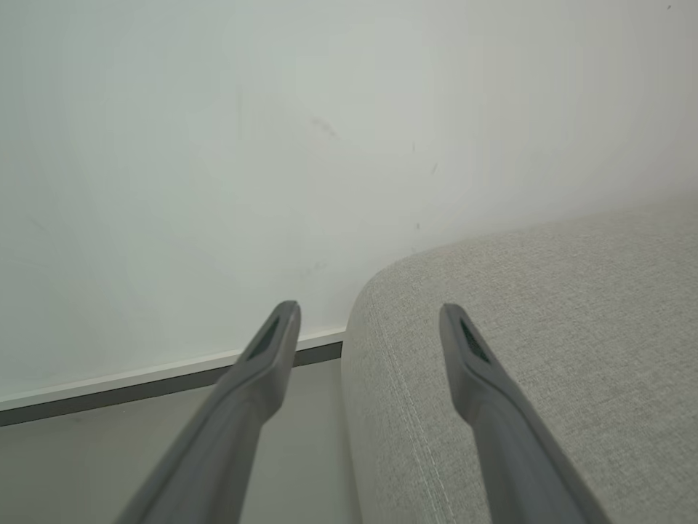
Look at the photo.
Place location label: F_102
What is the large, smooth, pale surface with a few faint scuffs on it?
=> A wall
please estimate depth for the dark baseboard @ x=129, y=397
No need to be exact.
=> I'd estimate 67 cm.
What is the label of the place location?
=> F_102
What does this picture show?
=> Two grey gripper fingers reach in front of a rounded, fabric-covered piece that looks like upholstered furniture, with a pale wall and a grey floor behind it.
